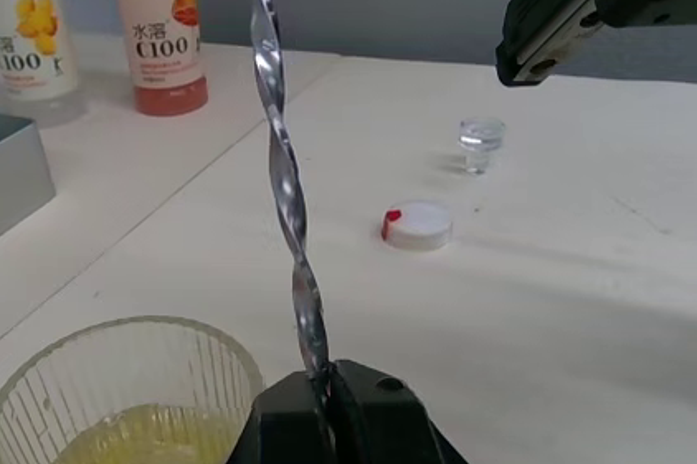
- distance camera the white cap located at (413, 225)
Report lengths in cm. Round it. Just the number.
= 37
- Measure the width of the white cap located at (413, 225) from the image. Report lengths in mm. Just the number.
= 39
